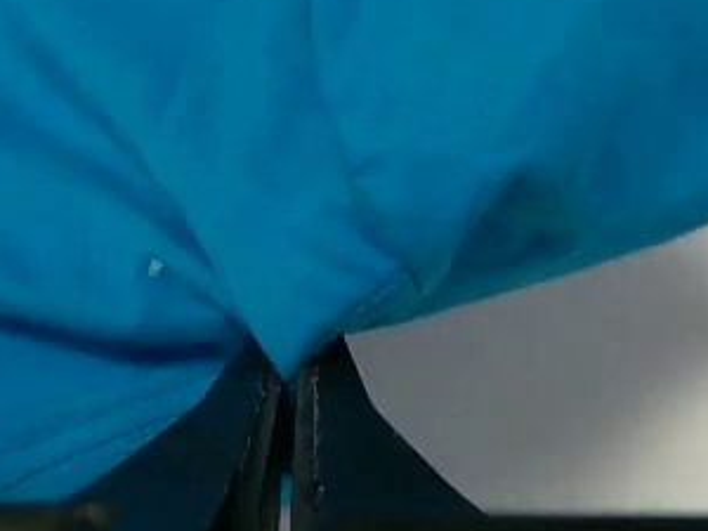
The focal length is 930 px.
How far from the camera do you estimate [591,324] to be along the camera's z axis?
41.8 cm

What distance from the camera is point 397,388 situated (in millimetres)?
433

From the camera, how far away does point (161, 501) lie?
0.256 feet

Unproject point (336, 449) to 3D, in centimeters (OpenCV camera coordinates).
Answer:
(-0.2, 1.8, 9.2)

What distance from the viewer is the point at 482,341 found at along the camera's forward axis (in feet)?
1.406

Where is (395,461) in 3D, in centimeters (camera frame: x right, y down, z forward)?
(0.4, 1.9, 9.0)

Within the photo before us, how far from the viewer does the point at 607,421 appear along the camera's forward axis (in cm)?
40.7

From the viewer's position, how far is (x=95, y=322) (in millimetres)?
177

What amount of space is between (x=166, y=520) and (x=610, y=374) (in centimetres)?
36.3

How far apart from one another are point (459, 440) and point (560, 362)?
58 mm

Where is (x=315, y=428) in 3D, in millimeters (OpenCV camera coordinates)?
(-4, 17, 99)

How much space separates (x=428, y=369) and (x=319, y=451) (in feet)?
1.126

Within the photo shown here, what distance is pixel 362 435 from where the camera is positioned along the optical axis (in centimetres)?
9.6

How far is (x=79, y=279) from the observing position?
0.180 metres

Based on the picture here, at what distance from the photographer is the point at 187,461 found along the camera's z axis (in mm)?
88
